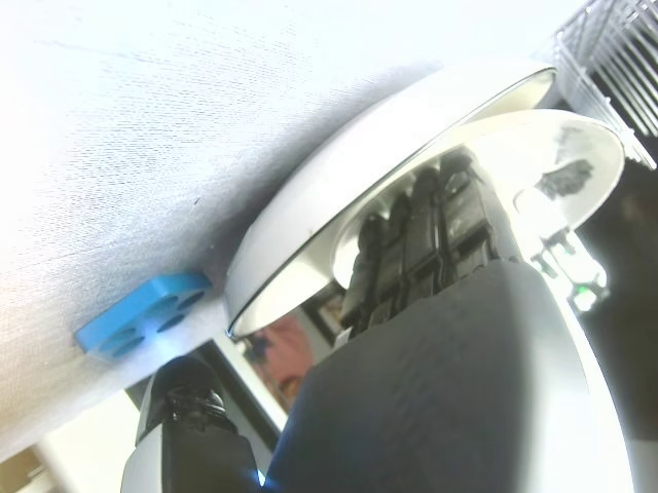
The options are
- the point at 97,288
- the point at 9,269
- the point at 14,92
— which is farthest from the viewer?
the point at 97,288

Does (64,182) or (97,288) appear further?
(97,288)

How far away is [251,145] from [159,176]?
25 mm

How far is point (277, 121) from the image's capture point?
9.1cm

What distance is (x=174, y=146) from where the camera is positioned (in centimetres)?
7.4

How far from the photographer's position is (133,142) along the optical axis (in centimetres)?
6.6

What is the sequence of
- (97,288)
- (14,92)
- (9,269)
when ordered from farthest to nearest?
(97,288) → (9,269) → (14,92)

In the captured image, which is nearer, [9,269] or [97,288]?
[9,269]

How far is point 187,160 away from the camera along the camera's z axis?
0.080 meters

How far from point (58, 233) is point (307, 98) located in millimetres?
67

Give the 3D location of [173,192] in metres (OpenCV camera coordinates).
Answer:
(-0.045, -0.018, 0.086)

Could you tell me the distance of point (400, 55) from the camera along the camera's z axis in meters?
0.106

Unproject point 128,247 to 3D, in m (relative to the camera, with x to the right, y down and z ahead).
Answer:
(-0.061, -0.004, 0.091)

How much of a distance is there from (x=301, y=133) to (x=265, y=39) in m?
0.037

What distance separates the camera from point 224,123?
79mm

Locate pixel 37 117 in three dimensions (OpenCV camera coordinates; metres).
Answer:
(-0.048, -0.022, 0.050)

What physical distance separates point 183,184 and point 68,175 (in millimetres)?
26

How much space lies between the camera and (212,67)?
64mm

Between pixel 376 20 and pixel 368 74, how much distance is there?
18 millimetres

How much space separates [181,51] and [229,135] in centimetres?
2.5

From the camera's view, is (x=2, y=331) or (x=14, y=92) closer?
(x=14, y=92)

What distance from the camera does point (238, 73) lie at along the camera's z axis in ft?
0.228

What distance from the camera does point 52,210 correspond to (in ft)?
0.214
